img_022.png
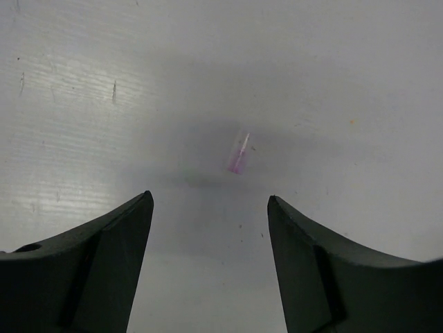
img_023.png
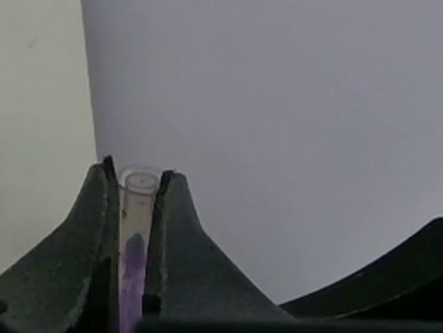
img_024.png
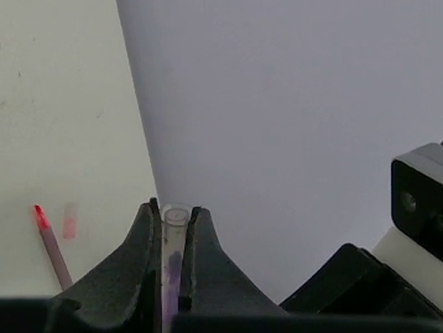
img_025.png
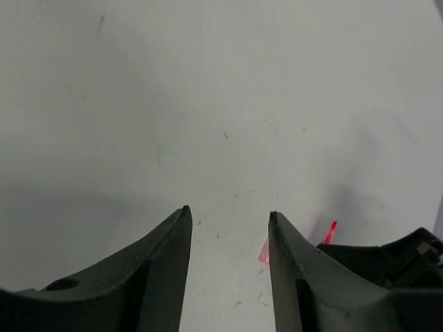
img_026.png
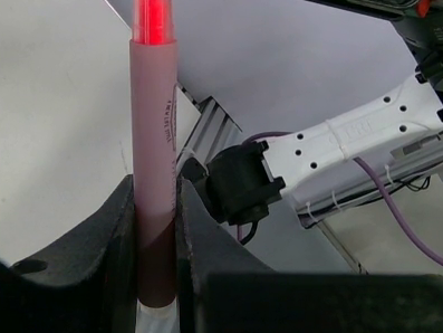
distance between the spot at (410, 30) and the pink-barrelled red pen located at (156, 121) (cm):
17.5
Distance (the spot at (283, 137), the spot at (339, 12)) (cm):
29.8
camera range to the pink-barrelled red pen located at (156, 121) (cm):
10.1
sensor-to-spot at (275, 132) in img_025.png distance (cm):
34.8
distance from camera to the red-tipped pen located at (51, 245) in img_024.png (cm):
49.9
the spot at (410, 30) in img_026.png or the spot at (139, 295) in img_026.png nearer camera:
spot at (139, 295) in img_026.png
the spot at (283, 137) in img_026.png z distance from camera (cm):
50.1
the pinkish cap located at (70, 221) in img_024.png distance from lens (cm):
53.9
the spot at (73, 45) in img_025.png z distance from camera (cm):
22.0
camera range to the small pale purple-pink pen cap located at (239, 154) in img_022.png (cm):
24.8
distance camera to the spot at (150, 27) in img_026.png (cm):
9.1
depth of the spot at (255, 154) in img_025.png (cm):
33.5
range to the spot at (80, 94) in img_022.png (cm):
20.8
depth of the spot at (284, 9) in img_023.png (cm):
76.0
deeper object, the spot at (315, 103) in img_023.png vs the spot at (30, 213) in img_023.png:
spot at (315, 103) in img_023.png
